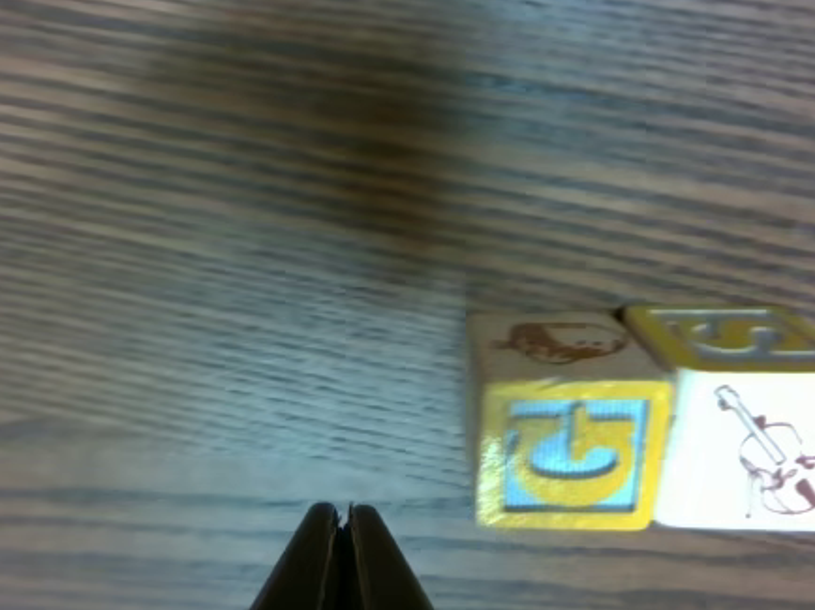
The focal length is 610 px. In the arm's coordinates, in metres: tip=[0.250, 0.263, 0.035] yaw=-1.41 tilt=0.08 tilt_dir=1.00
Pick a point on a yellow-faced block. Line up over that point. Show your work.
Yellow-faced block: at (568, 385)
Going straight down, the gripper lands at: (352, 400)
Gap right in the picture ≈ 0.035 m
Gap up in the picture ≈ 0.022 m
Picture right, in the arm's axes = (cos(yaw), sin(yaw)) = (cos(-1.41), sin(-1.41)) = (0.160, -0.987)
Picture up, in the arm's axes = (-sin(yaw), cos(yaw)) = (0.987, 0.160)
Move = gap right × picture right + gap up × picture up = 0.035 × (0.160, -0.987) + 0.022 × (0.987, 0.160) = (0.027, -0.031) m
Goal = tip + move = (0.250, 0.263) + (0.027, -0.031) = (0.277, 0.232) m
Length of the move = √(0.027² + (-0.031)²) = 0.041 m
Already lined up (within 0.02 m)? 0.041 ≥ 0.02, so no
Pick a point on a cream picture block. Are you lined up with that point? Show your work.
Cream picture block: at (772, 385)
Going straight down, the gripper lands at: (352, 400)
Gap right in the picture ≈ 0.065 m
Gap up in the picture ≈ 0.023 m
Picture right, in the arm's axes = (cos(yaw), sin(yaw)) = (cos(-1.41), sin(-1.41)) = (0.160, -0.987)
Picture up, in the arm's axes = (-sin(yaw), cos(yaw)) = (0.987, 0.160)
Move = gap right × picture right + gap up × picture up = 0.065 × (0.160, -0.987) + 0.023 × (0.987, 0.160) = (0.033, -0.060) m
Goal = tip + move = (0.250, 0.263) + (0.033, -0.060) = (0.283, 0.203) m
Length of the move = √(0.033² + (-0.060)²) = 0.068 m
Lined up (within 0.02 m)? 0.068 ≥ 0.02, so no
